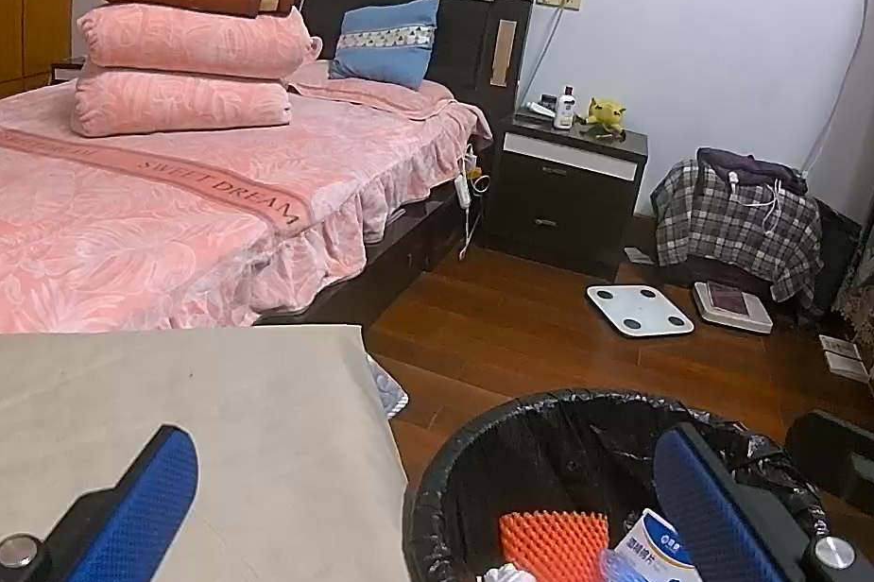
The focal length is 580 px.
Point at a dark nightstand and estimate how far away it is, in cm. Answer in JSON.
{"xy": [565, 186], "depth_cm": 188.7}
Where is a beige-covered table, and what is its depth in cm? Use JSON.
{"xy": [64, 441], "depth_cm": 40.1}
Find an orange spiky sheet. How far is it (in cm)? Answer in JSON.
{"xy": [551, 545], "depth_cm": 45.3}
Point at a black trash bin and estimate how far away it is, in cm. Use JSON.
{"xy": [480, 470], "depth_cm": 46.0}
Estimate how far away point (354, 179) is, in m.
1.294
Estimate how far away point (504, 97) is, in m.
2.145
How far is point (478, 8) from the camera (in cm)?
206.1
